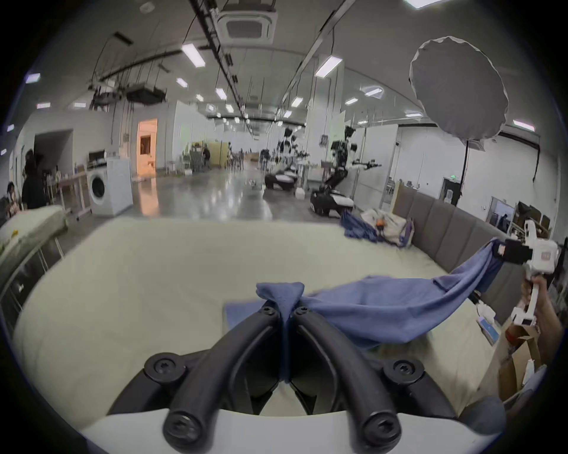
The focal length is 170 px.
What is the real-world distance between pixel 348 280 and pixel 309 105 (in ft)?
21.79

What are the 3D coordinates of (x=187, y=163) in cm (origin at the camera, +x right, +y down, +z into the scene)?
(-357.0, -239.2, 528.0)

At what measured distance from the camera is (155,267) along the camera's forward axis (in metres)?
0.45

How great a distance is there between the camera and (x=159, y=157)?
5084mm

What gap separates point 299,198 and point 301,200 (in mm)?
157

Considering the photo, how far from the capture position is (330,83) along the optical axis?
177.05 inches

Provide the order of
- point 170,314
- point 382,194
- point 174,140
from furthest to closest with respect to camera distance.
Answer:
point 174,140, point 382,194, point 170,314

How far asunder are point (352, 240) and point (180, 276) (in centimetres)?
80.4

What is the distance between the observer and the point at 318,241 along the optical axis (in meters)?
0.80

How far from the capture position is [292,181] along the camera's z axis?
398.0 cm

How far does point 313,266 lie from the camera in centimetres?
60.0

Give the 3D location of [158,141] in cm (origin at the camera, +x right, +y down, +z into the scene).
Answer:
(-492.8, -338.9, 482.7)

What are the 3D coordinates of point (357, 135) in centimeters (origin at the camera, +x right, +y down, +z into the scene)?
(163.3, -206.9, 317.5)

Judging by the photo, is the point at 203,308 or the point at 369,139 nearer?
the point at 203,308

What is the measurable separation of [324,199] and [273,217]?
837mm

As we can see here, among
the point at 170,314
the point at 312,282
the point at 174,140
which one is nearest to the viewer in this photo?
the point at 170,314

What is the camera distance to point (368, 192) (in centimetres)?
290.5

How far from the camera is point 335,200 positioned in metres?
2.51

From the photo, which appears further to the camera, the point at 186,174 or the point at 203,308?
the point at 186,174

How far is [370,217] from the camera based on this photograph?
3.282ft

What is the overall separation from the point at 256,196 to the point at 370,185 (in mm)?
2246

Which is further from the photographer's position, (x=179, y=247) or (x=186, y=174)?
(x=186, y=174)

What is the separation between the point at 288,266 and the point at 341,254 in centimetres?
27.3
